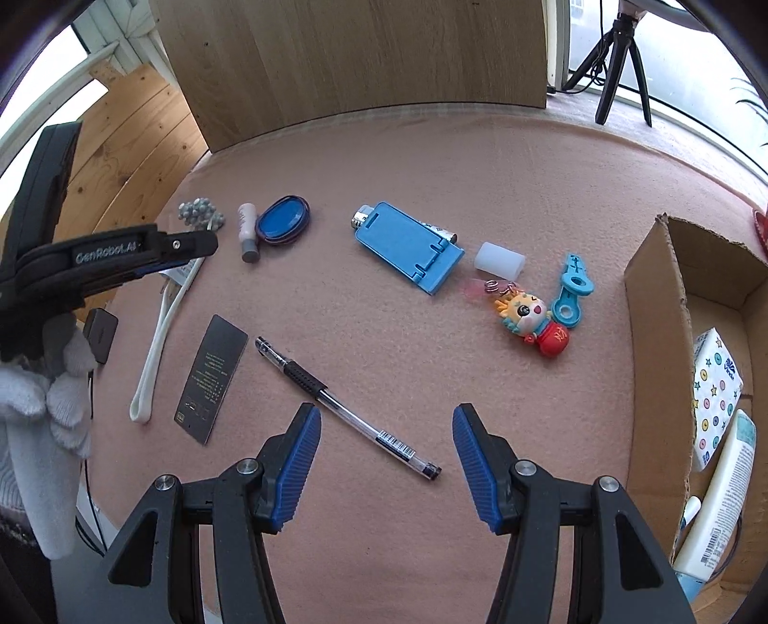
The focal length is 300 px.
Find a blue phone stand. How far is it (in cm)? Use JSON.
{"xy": [408, 252], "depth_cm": 19.2}
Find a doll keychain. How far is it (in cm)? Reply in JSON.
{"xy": [533, 318], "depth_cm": 14.8}
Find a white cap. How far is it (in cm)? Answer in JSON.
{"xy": [499, 259], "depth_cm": 17.5}
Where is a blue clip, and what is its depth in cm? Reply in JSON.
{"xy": [573, 290], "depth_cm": 13.7}
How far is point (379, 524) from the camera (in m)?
0.139
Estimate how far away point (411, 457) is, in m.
0.146
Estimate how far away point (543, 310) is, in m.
0.149
